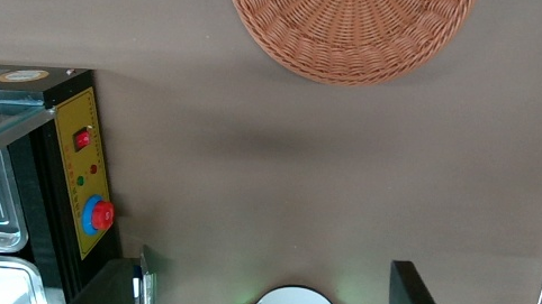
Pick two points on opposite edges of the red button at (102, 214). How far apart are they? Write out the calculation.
Physical span ≈ 4.0 cm
Edges: (102, 201), (102, 229)
Span in pixels = 229 - 201 = 28 px
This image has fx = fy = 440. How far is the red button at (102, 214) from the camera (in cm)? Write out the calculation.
Distance = focal length * physical span / span in pixels = 440 * 4.0 / 28 = 62.9 cm
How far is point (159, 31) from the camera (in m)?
0.59
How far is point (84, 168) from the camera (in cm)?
59.5
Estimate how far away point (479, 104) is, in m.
0.59
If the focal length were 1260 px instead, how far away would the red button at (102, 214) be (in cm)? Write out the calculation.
Distance = focal length * physical span / span in pixels = 1260 * 4.0 / 28 = 180.0 cm
